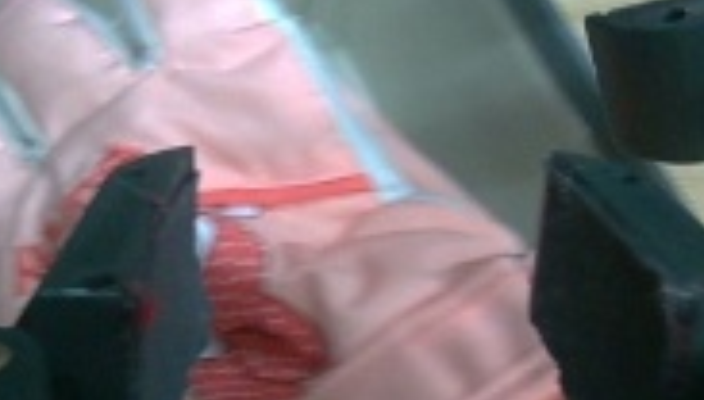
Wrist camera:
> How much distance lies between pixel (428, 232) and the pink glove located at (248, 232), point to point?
2.9 cm
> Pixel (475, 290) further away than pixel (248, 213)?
no
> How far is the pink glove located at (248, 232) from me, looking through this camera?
13.7 cm
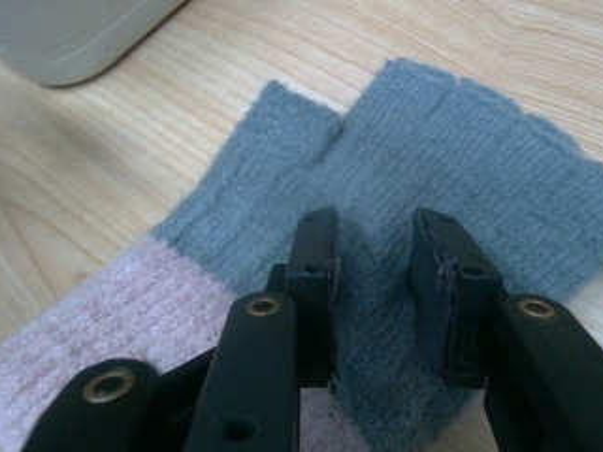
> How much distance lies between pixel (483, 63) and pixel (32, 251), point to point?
18.3 cm
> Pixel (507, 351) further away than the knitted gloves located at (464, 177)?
no
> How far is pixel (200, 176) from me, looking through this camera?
15.6 cm
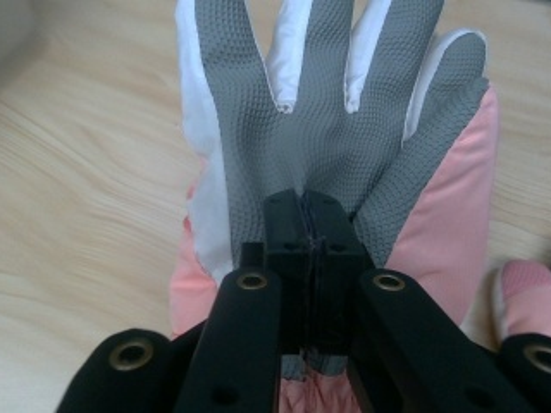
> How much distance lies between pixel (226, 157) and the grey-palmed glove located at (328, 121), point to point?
3.7 cm
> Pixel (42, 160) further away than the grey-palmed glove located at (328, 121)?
yes
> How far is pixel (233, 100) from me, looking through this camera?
11.9 cm
